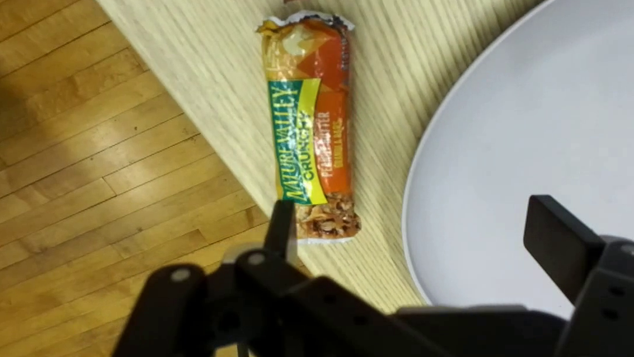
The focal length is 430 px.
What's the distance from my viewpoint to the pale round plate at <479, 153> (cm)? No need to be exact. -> 24 cm.
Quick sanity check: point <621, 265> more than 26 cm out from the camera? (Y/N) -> N.
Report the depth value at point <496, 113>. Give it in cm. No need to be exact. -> 22 cm.
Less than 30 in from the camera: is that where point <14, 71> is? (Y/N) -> N.
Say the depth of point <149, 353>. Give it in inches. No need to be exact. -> 3 in.
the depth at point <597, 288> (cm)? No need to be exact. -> 9 cm.
